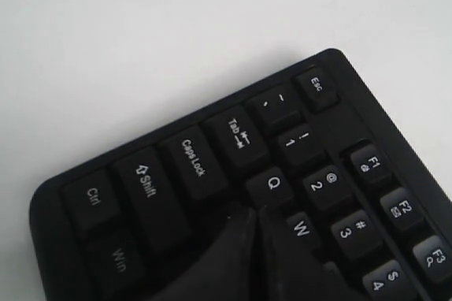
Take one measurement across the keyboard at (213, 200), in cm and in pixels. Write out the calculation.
Physical size ≈ 15.1 cm
Opposite edges: (32, 200), (449, 200)
Size in the image = 449 − 32 = 417 px
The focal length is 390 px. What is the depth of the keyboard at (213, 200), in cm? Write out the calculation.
Distance from the camera = focal length × physical size / size in the image = 390 × 15.1 / 417 = 14.1 cm
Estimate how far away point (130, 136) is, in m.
0.166
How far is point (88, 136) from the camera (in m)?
0.165
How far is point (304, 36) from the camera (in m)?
0.191
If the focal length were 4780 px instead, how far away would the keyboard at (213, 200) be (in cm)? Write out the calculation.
Distance from the camera = focal length × physical size / size in the image = 4780 × 15.1 / 417 = 173.1 cm
